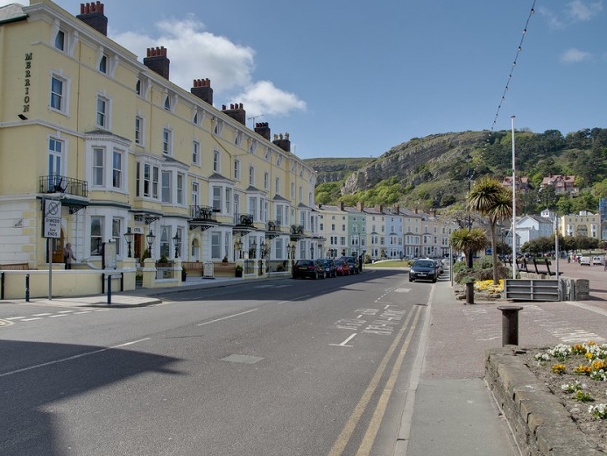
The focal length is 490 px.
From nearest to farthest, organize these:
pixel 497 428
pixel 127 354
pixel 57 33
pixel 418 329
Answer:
pixel 497 428 → pixel 127 354 → pixel 418 329 → pixel 57 33

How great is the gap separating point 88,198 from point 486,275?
21.7 meters

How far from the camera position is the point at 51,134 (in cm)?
2315

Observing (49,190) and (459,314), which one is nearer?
(459,314)

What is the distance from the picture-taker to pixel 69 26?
23786 mm

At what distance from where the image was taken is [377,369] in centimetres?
832

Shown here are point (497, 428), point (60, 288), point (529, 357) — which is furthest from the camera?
point (60, 288)

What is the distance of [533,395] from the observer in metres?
4.65

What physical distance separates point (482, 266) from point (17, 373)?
97.0 feet

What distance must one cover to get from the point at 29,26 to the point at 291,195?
1467 inches

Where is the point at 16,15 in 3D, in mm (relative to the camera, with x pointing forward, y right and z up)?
(23332, -13672, 10103)

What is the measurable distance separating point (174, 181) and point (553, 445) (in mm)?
31649

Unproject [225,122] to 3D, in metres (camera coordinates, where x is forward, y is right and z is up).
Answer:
(41.26, -6.53, 8.83)

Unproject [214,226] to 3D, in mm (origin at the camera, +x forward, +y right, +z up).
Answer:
(37785, -6856, 100)

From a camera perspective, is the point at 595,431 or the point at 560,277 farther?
the point at 560,277

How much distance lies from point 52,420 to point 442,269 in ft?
170

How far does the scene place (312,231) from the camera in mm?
64334

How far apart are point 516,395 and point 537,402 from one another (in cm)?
42

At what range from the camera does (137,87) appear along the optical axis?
30488mm

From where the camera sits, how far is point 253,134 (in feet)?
153

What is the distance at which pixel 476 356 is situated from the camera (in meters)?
9.04

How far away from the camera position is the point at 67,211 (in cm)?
2377

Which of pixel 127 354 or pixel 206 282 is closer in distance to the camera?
pixel 127 354
